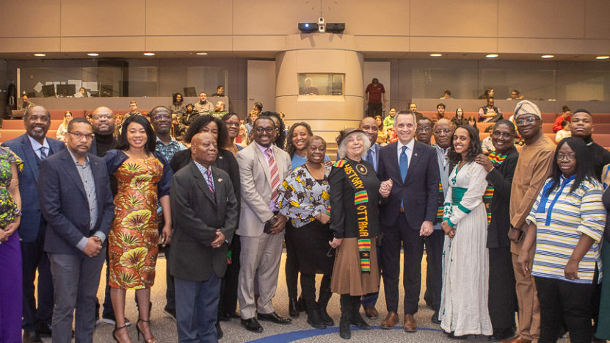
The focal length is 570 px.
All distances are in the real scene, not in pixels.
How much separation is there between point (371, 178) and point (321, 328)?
1409 mm

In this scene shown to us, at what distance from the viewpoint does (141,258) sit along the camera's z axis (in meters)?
4.34

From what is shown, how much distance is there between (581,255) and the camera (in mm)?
3772

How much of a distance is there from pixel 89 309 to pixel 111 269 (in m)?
0.39

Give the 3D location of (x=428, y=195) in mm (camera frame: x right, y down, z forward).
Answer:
(1083, 206, 5046)

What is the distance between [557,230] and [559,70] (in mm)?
16839

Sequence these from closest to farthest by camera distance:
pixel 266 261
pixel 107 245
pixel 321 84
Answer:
1. pixel 107 245
2. pixel 266 261
3. pixel 321 84

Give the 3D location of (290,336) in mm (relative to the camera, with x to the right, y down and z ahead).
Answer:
(-127, 1385, 4789)

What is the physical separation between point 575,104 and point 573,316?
16.9 meters

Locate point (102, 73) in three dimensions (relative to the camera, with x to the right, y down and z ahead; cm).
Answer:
(-662, -321, 1820)

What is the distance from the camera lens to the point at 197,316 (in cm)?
440

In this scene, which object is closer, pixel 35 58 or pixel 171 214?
pixel 171 214

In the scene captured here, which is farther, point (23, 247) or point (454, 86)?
point (454, 86)

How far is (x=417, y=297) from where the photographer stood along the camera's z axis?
16.6 feet

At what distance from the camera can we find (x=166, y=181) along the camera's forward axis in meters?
4.64

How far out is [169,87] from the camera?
61.0 feet

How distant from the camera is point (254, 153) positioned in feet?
16.2

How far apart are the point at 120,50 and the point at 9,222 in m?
14.2

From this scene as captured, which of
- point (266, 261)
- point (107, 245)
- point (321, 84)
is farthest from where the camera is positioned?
point (321, 84)

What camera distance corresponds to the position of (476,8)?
17.1 m

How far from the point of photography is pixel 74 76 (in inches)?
720

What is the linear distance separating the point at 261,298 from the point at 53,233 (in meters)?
2.03

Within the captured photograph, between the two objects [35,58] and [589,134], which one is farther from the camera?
[35,58]
